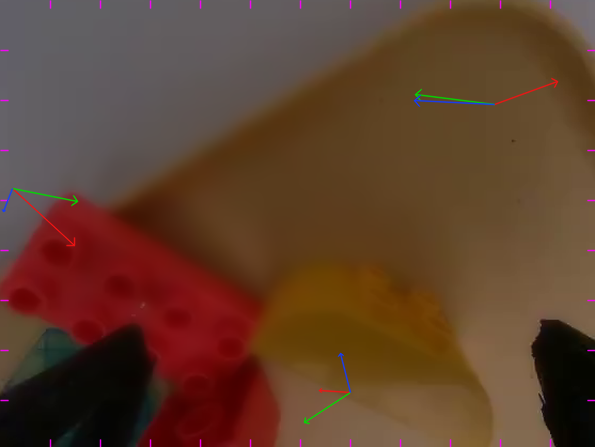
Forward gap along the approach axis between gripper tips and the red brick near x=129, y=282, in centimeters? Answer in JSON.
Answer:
{"answer_cm": 1.7}
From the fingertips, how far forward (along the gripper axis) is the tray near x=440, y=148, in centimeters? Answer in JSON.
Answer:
{"answer_cm": 4.4}
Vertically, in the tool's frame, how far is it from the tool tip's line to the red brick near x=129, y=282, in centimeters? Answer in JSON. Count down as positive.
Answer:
{"down_cm": -0.4}
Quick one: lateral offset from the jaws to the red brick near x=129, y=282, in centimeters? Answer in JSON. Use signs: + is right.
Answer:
{"right_cm": -5.6}
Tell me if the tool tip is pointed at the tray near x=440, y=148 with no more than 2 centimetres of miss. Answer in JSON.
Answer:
{"answer": false}
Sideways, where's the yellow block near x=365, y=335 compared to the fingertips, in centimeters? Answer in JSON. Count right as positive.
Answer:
{"right_cm": 0.5}
